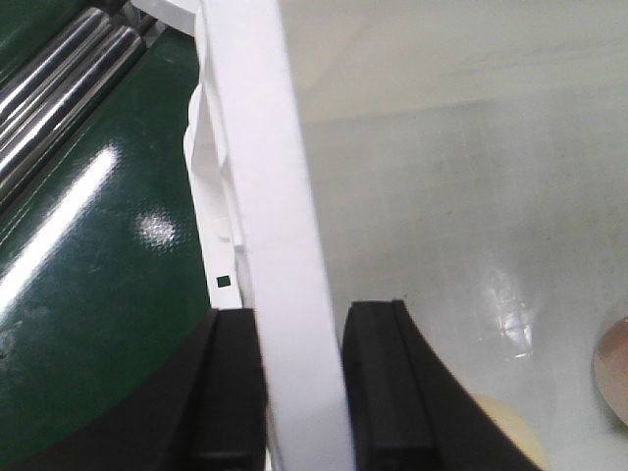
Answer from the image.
The depth of the spot at pixel (377,380) is 8 centimeters.
The distance between the lens and the spot at pixel (321,20) is 20 centimeters.
In this image, the depth of the spot at pixel (596,90) is roughly 36 centimeters.
The spot at pixel (247,350) appears at a camera distance of 9 centimeters.
